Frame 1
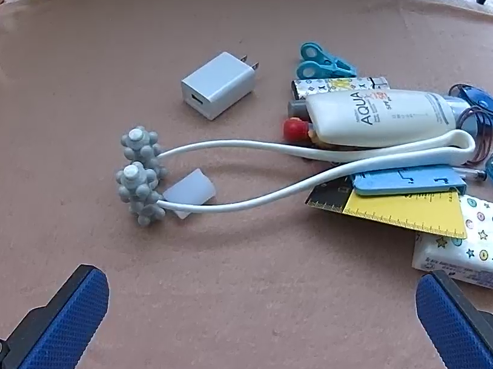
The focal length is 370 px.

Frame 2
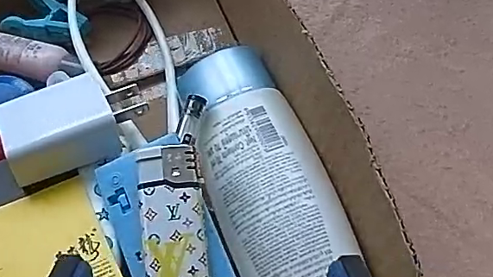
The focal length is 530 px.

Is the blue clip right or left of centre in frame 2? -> Left
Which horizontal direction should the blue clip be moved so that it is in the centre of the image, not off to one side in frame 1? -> Left
